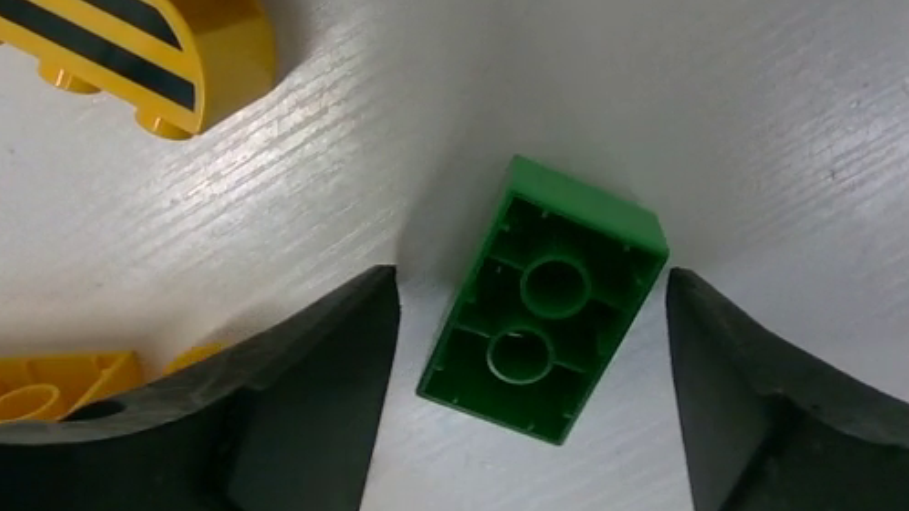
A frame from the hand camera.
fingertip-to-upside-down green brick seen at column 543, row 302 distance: 0.6 inches
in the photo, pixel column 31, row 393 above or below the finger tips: below
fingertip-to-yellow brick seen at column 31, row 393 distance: 4.2 inches
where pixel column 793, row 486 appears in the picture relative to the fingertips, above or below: below
